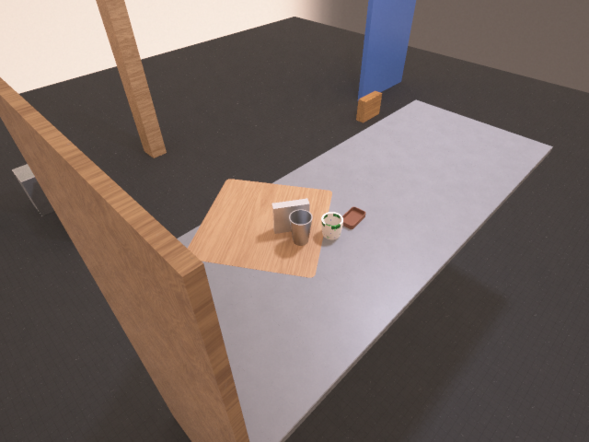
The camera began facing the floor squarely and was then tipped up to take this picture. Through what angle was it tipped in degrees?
Approx. 48°.
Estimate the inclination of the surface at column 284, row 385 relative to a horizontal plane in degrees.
Approx. 0°.
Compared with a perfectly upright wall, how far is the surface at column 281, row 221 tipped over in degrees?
Approx. 0°.
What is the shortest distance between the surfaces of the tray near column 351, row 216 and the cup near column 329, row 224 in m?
Approx. 0.022 m.
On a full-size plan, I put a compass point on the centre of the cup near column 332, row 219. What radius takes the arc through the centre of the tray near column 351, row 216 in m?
Approx. 0.097 m.
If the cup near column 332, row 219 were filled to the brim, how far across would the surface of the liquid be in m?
Approx. 0.056 m.
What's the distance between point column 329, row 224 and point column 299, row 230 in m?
Approx. 0.137 m.
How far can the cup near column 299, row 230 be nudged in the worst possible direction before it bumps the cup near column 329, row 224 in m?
Approx. 0.037 m.
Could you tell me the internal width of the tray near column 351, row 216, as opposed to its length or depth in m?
Approx. 0.047 m.
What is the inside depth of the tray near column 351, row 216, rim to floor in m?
Approx. 0.014 m.
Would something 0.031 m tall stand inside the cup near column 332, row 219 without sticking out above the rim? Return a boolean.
True
